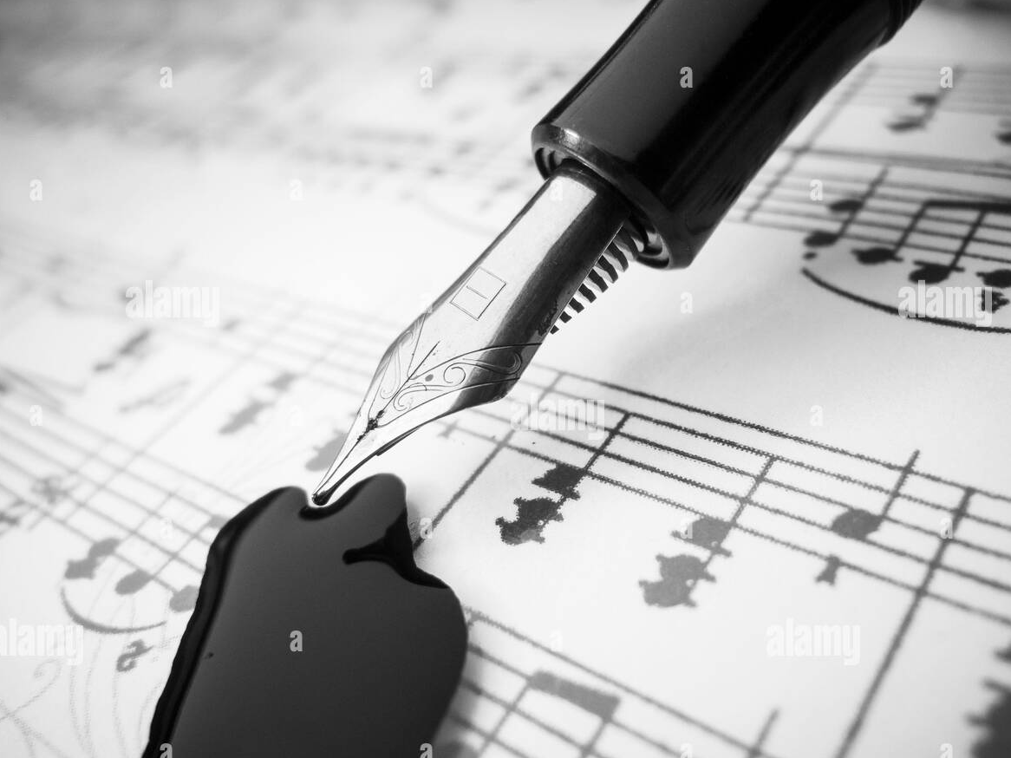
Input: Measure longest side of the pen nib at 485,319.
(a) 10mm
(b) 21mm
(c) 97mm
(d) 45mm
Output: b
